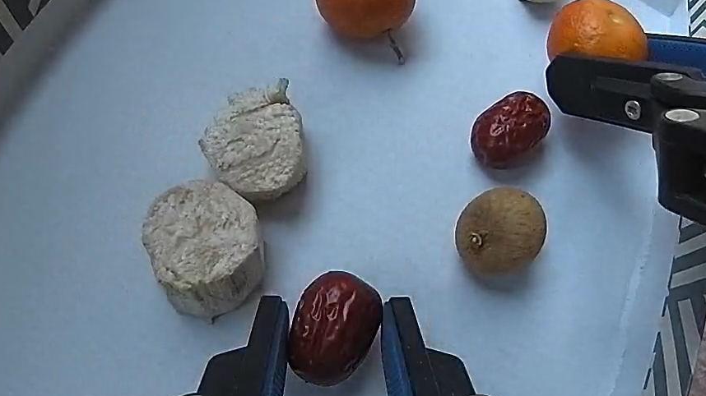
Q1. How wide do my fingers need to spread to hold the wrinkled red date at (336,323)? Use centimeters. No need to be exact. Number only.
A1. 2

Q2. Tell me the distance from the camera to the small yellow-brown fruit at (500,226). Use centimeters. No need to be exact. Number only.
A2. 13

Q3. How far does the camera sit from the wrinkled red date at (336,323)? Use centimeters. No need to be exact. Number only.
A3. 12

